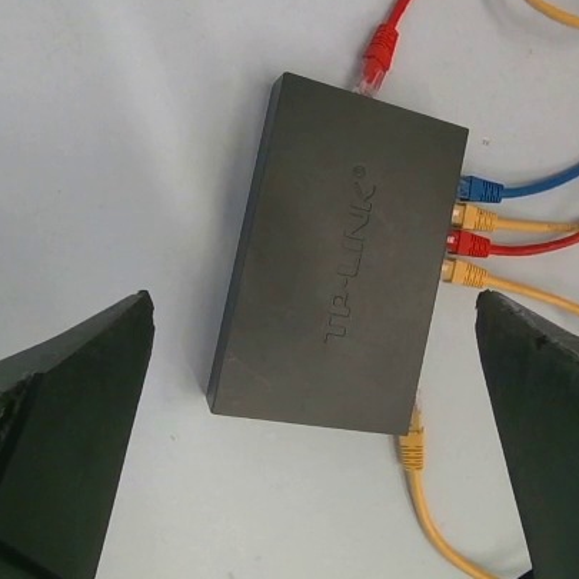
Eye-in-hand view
In the camera image, which side of the yellow plug seen at 412,443 is the hand on: right or left?
(A) left (B) right
Answer: A
What camera-frame translation would place the switch seen at 343,272 exactly where the yellow plug seen at 412,443 is (left/right, up/down, forward/back)?
(A) right: 3.7 cm, up: 9.2 cm, forward: 3.0 cm (B) left: 3.7 cm, down: 9.2 cm, forward: 3.0 cm (C) right: 3.7 cm, down: 9.2 cm, forward: 3.0 cm (D) left: 3.7 cm, up: 9.2 cm, forward: 3.0 cm
Answer: C
With respect to the picture, does the red plug seen at 380,43 head down or up to reach the yellow plug seen at 412,443?
(A) down (B) up
Answer: A
Is the gripper located right or left of the red plug seen at 380,43 in the camera view?
(A) right (B) left
Answer: B
